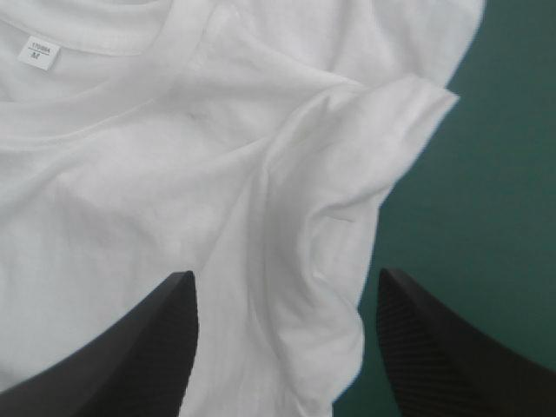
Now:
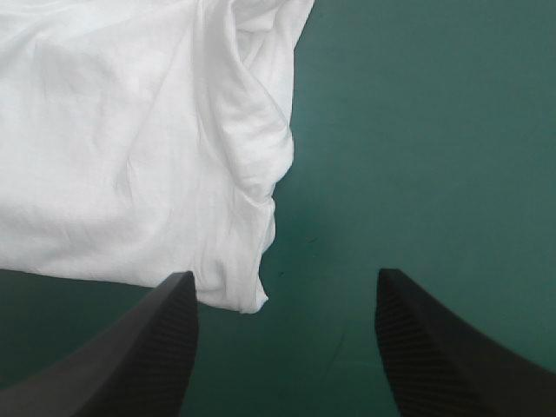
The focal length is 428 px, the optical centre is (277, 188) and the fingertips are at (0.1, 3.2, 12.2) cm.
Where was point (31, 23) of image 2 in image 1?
[53, 161]
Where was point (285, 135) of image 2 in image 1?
[354, 333]
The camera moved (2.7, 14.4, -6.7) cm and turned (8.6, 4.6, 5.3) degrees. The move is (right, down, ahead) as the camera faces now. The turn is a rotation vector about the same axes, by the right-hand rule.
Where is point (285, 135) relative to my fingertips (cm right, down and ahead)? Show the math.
In image 1: (354, 333)
Lens distortion: small
Corrected for the turn = (354, 333) rotated by (-8.6, -4.6, -5.3) degrees = (339, 400)
Disparity in y = 400 - 135 = 265 px
Pixels from centre = 400 - 188 = 212 px
Depth = (focal length × move down - pixels from centre × move ahead) / disparity = (428 × 14.4 - 212 × (-6.7)) / 265 = (6163.2 - (-1420.4)) / 265 = 7583.6 / 265 = 28.6 cm
Right of the camera = (x - centre x) × depth / focal length = (285 - 277) × 28.6 / 428 = 0.5 cm
Down from the camera = (y - centre y) × depth / focal length = (135 - 188) × 28.6 / 428 = -3.5 cm
From the fingertips = (right, down, depth) - fingertips = (0.5, -3.5, 28.6) - (0.1, 3.2, 12.2) = (0.4, -6.7, 16.4) cm
Would closing now pinch that exact spot? no
